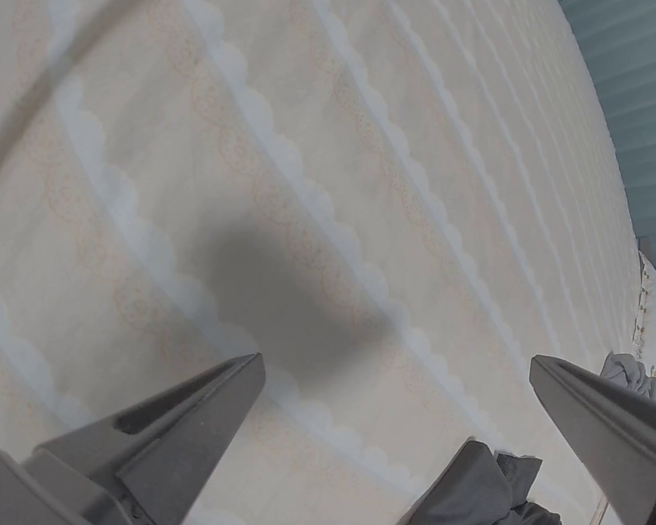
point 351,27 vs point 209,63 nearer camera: point 209,63
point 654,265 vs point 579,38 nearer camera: point 579,38
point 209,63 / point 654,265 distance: 2079 mm
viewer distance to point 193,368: 125 mm
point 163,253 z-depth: 121 mm
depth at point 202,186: 128 mm
